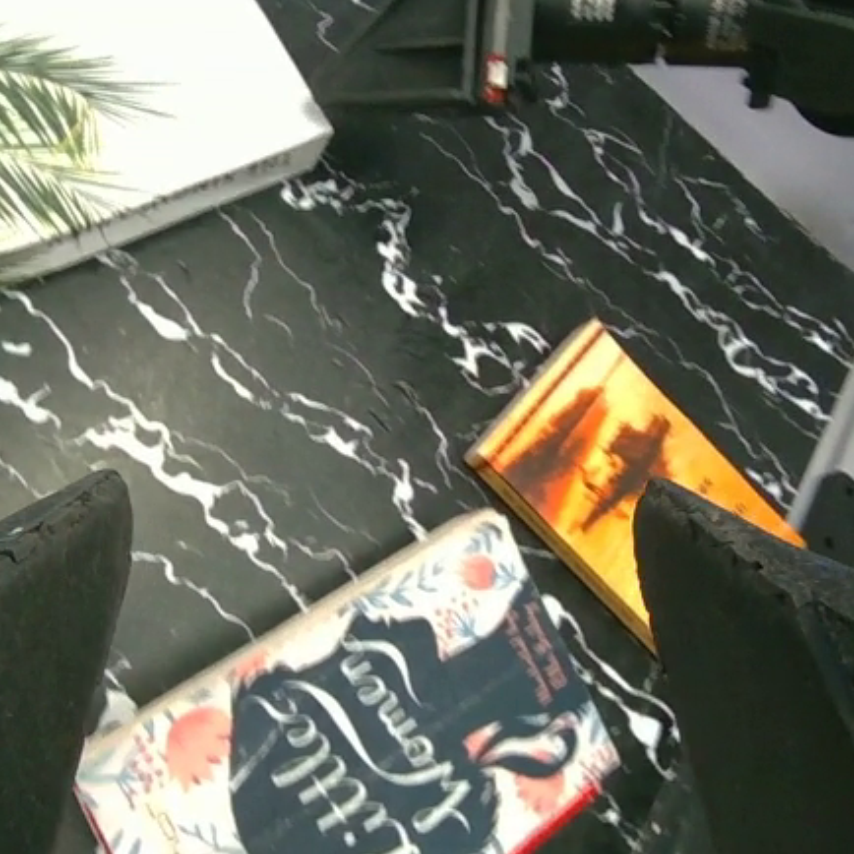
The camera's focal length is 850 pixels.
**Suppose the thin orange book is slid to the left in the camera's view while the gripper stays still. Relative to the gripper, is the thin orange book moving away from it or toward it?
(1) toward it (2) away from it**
1

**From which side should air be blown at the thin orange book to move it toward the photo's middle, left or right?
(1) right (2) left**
1

